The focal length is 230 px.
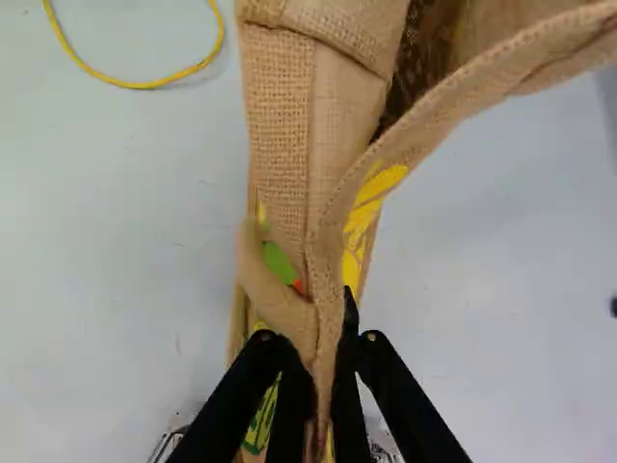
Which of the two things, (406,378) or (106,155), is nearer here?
(406,378)

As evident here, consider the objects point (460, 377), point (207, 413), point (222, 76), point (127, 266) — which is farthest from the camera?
point (460, 377)

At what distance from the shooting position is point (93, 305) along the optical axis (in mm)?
570

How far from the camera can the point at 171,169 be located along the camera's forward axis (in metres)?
0.523

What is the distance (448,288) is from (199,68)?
777 mm

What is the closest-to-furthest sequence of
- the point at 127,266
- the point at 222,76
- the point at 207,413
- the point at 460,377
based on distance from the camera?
1. the point at 207,413
2. the point at 222,76
3. the point at 127,266
4. the point at 460,377

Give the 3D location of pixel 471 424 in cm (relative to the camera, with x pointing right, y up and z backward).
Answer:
(45.6, -54.3, -66.4)

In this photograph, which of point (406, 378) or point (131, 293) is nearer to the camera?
point (406, 378)

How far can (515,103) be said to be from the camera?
0.522 m

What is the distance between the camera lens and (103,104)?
49.5cm

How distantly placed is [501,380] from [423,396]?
0.803 m

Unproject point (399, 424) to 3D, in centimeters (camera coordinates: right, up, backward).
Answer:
(3.5, -7.8, -9.6)

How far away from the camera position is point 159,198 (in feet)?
1.747

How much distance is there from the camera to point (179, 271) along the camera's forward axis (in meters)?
0.563

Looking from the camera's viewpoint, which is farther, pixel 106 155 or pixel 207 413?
pixel 106 155

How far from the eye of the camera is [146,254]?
553mm

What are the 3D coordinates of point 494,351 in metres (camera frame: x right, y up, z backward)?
(0.487, -0.306, -0.627)

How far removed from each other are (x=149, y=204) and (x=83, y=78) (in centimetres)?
30.2

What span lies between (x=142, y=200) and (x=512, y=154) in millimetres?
879

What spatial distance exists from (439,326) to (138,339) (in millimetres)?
786

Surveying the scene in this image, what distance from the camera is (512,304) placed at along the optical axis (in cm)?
60.6

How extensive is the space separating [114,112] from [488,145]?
0.854 m

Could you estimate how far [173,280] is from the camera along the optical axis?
1.856 ft
